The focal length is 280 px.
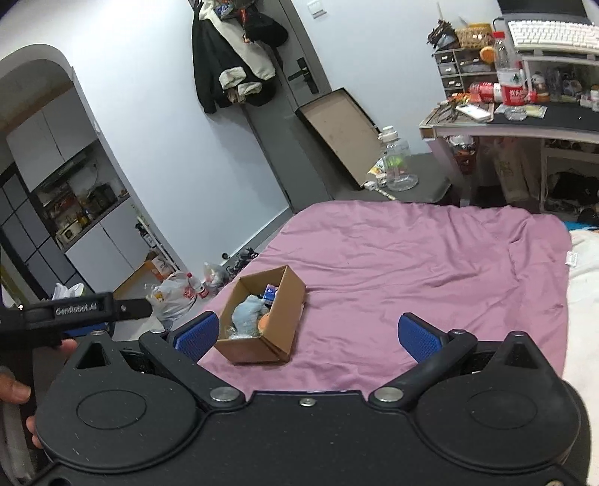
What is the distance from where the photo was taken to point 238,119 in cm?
171.2

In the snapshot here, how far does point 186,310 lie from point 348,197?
4.070ft

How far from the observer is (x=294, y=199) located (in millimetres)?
2047

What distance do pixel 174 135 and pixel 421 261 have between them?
1.523 metres

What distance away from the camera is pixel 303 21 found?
100.7 centimetres

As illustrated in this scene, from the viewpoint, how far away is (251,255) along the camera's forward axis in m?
1.659

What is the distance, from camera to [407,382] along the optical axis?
0.061 metres

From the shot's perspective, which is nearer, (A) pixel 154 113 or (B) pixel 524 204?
(B) pixel 524 204

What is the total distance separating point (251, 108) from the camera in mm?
1660

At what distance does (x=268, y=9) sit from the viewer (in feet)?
3.410

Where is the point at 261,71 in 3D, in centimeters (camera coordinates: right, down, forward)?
(-23.7, -91.4, 123.8)

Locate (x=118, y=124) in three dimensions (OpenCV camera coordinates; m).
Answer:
(-1.052, -0.683, 1.189)

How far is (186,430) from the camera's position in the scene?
0.042m

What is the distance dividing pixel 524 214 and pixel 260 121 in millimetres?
1632

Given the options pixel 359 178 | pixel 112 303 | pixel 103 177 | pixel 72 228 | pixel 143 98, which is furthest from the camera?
pixel 103 177

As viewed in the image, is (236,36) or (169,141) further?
(169,141)

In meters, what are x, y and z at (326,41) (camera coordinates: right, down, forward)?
(0.088, -0.941, 1.028)

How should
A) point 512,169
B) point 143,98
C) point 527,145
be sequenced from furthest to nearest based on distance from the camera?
point 143,98 → point 512,169 → point 527,145

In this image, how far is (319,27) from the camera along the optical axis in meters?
0.992

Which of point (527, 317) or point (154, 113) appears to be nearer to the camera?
point (527, 317)

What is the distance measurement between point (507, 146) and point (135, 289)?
9.424 ft

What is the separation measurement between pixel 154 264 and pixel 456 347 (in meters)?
2.213

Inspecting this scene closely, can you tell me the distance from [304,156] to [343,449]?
1730 millimetres
